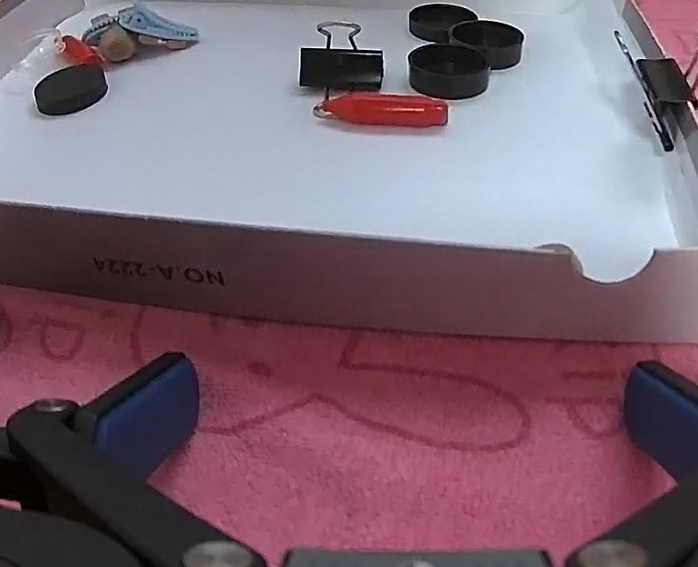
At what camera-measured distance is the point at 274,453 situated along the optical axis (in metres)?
0.152

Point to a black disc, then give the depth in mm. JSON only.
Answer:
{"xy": [71, 93], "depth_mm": 262}

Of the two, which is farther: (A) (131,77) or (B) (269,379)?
(A) (131,77)

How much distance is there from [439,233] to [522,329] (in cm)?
4.6

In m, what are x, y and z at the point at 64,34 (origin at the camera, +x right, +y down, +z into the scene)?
(-0.157, -0.129, 0.324)

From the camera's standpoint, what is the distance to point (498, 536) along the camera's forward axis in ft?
0.441

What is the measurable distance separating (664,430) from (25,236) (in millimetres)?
163

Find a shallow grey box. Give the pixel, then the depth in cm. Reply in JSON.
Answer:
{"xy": [264, 275], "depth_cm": 16.5}

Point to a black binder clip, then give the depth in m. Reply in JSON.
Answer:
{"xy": [341, 68], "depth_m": 0.259}

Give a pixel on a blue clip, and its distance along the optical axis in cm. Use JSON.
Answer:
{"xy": [150, 25], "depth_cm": 29.2}

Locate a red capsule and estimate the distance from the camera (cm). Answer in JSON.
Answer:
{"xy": [391, 112], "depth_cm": 23.8}

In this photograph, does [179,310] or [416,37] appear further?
[416,37]

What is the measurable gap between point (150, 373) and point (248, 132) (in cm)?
14.1

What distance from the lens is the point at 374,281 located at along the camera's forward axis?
0.529 ft

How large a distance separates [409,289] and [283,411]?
42 mm

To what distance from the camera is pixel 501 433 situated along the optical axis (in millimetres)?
153

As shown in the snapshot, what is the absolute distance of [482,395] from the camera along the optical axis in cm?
16.1

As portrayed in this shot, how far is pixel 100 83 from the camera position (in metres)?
0.268

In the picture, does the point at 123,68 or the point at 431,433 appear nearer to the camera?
the point at 431,433

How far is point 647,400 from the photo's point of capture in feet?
0.409

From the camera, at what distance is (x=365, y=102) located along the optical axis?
0.239 m

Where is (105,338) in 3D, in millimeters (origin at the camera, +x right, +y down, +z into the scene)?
(-66, 16, 176)
